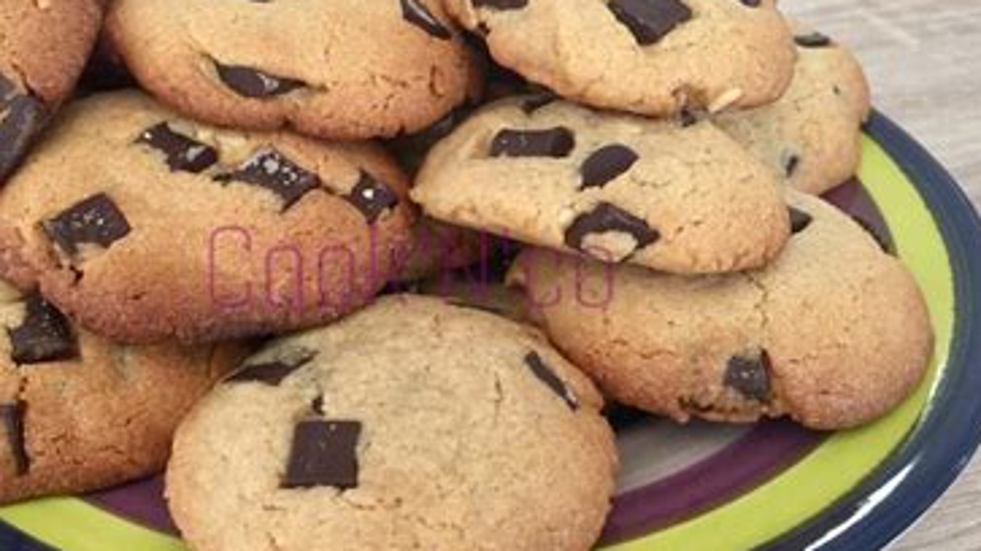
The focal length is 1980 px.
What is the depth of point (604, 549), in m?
0.380
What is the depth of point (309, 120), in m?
0.421
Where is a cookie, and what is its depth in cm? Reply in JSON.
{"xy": [395, 468], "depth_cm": 37.5}
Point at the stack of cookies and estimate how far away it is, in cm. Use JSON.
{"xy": [331, 214], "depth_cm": 41.6}
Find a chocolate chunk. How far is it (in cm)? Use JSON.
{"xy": [274, 176], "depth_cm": 41.6}
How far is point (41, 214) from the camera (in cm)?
40.9
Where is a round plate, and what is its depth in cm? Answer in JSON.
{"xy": [660, 528], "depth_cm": 38.3}
